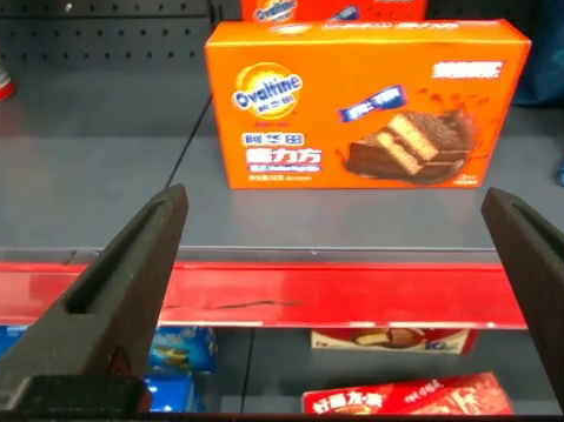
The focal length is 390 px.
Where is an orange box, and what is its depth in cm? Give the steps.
Position in the image: (363, 104)
Endpoints: (215, 106), (509, 103)
Span in the image = √((509 - 215)² + (106 - 103)²) = 294 px
Physical span ≈ 18.6 cm
Depth = focal length × physical span / span in the image = 390 × 18.6 / 294 = 24.7 cm
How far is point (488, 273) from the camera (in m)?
0.231
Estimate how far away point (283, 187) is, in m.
0.284
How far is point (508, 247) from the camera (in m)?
0.108
